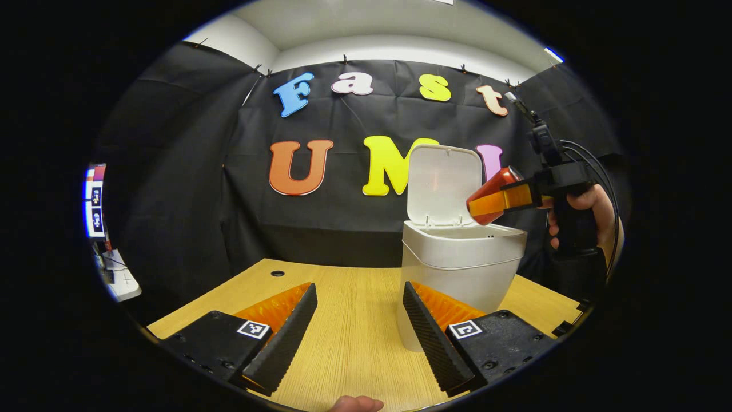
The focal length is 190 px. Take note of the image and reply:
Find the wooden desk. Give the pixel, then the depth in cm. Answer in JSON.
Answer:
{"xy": [343, 320], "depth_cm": 35.4}

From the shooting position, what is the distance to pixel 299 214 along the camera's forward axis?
2.424 feet

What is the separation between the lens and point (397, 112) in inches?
29.39

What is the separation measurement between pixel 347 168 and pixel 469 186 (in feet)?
1.671

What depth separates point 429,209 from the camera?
37.8cm

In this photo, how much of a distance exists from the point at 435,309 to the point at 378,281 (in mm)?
535

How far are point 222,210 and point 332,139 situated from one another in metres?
0.634

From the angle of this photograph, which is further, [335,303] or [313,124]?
[313,124]

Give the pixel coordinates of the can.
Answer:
(497, 181)

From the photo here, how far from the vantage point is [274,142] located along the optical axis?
0.752 m

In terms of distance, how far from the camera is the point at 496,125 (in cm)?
72.1

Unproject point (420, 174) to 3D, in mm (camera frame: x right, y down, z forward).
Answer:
(120, -86, 364)

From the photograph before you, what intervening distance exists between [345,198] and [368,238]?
207 millimetres

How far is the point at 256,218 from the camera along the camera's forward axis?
2.364ft

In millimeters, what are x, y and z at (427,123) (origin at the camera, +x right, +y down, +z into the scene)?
(305, -471, 743)

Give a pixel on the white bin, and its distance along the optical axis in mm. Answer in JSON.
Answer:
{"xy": [466, 269], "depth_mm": 196}

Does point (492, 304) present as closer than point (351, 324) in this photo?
Yes

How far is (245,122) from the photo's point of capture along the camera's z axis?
0.687 meters

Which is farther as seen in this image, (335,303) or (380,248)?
(380,248)

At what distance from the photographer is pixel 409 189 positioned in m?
0.373
